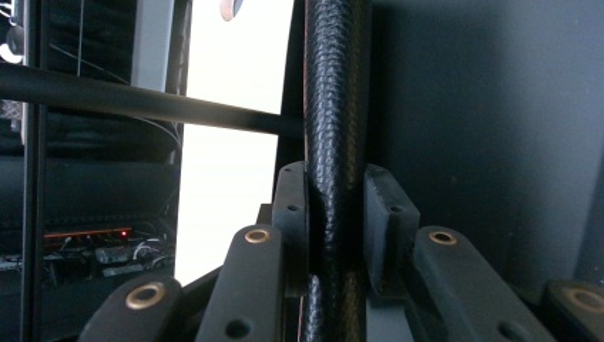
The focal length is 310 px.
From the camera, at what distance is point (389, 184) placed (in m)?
0.09

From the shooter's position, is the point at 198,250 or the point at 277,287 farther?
the point at 198,250

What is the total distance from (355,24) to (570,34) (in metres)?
0.09

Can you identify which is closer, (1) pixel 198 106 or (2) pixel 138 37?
(1) pixel 198 106

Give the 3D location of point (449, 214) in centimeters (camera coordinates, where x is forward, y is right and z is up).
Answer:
(14.9, 7.1, -2.1)

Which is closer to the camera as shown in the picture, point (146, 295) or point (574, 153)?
point (146, 295)

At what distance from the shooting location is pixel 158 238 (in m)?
1.61

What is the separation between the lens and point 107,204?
1.46m

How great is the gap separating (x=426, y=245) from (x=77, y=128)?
1.76 metres

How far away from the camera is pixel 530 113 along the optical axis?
0.12m

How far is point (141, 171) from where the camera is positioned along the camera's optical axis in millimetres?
1450

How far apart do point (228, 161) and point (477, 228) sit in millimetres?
214

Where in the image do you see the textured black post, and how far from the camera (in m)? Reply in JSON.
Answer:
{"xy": [335, 107], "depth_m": 0.094}

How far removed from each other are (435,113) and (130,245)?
67.41 inches

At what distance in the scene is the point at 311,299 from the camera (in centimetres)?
9.4

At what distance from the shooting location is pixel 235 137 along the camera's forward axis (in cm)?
28.1

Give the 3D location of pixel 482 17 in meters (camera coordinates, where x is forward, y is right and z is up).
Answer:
(0.137, 0.081, 0.069)

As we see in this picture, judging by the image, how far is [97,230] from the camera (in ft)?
4.95
